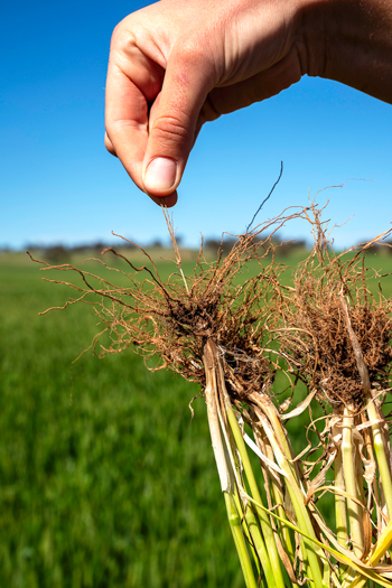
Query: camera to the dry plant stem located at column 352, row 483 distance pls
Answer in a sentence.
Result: Its depth is about 0.22 m.
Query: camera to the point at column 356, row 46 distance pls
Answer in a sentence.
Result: Its depth is about 0.30 m.
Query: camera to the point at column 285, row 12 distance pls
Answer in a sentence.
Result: Its depth is about 0.27 m.
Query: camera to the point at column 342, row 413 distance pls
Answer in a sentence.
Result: Its depth is about 0.23 m.
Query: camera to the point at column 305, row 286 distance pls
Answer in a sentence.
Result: Its depth is about 0.27 m.
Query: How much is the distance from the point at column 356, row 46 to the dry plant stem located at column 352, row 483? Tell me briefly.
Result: Estimated: 0.26 m.
